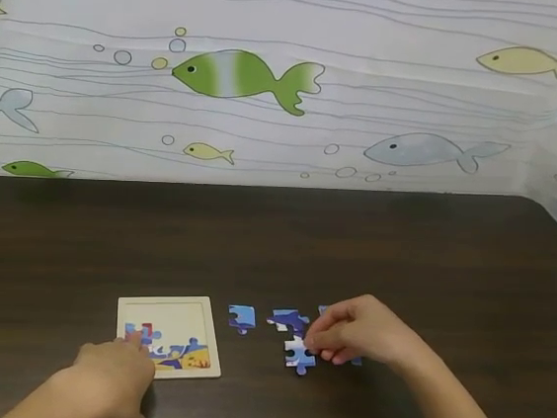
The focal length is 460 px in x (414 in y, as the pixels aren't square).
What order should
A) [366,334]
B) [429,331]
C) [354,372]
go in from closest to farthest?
[366,334], [354,372], [429,331]

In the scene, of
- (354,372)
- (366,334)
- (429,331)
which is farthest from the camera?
(429,331)

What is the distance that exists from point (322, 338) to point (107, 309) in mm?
240

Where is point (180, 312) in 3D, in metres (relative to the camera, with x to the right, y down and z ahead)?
(-0.112, 0.134, 0.524)

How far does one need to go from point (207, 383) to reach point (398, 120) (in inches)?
15.99

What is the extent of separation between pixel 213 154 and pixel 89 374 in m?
0.378

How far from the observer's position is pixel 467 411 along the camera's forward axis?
42.9 cm

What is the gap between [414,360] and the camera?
1.465ft

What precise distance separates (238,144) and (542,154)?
419mm

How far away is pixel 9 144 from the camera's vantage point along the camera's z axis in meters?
0.567

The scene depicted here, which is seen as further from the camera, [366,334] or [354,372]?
[354,372]

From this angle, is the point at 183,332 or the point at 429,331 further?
the point at 429,331

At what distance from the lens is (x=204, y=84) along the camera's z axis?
21.62 inches

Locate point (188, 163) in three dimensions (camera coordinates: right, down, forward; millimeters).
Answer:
(-125, -72, 635)

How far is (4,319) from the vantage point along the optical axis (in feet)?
1.485

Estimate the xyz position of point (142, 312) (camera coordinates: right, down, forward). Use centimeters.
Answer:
(-15.5, 13.3, 51.1)

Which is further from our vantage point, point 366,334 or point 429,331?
point 429,331

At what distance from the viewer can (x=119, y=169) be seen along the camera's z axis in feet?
2.064

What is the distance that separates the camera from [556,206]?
2.691 ft

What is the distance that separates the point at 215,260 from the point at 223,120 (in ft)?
0.665

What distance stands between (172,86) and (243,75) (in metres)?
0.086

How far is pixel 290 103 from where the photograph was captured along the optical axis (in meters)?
0.576

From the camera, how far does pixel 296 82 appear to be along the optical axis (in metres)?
0.558
